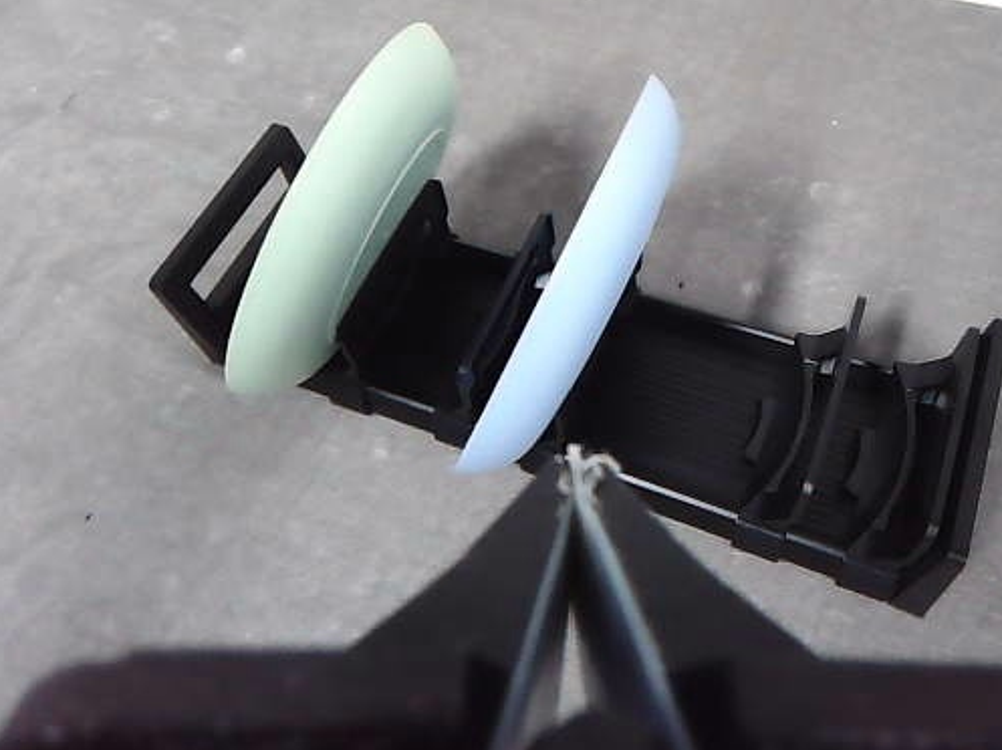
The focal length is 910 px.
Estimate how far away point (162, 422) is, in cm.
50.1
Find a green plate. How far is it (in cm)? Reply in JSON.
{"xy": [343, 236], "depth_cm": 37.2}
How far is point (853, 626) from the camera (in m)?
0.418
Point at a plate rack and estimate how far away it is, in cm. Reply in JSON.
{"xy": [730, 408], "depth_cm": 47.2}
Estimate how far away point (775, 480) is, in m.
0.429
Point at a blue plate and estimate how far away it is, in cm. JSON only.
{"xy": [579, 277], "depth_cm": 30.9}
